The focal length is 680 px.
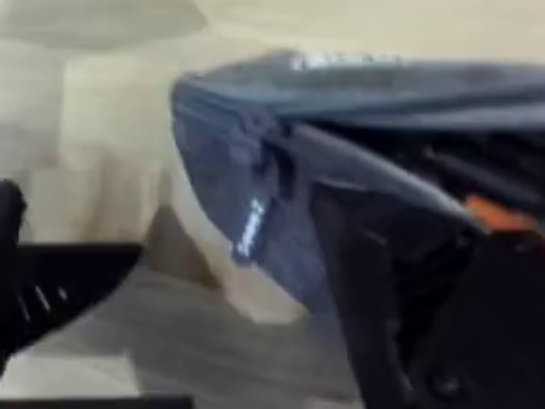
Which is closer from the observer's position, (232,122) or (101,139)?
(232,122)

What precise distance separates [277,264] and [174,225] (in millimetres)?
66

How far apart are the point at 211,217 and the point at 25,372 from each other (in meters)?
0.119

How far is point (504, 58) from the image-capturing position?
0.268m

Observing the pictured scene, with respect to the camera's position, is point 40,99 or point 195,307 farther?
point 40,99

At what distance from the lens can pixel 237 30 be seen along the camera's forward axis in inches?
11.75

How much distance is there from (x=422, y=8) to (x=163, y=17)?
114 millimetres

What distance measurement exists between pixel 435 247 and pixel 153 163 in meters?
0.172

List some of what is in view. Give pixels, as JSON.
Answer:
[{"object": "bag", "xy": [433, 142]}]

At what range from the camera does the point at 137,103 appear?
30.7 centimetres

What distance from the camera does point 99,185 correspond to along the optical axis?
1.003ft

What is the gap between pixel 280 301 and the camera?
0.277m

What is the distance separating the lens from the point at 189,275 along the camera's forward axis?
28.9cm

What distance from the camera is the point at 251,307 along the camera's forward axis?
11.02 inches

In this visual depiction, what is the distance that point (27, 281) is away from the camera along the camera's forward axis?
227 mm

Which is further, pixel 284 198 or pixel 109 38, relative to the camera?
pixel 109 38

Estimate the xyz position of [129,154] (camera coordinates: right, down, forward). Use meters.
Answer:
(-0.065, -0.023, 0.304)

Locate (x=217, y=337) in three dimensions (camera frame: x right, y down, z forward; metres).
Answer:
(-0.023, 0.054, 0.282)
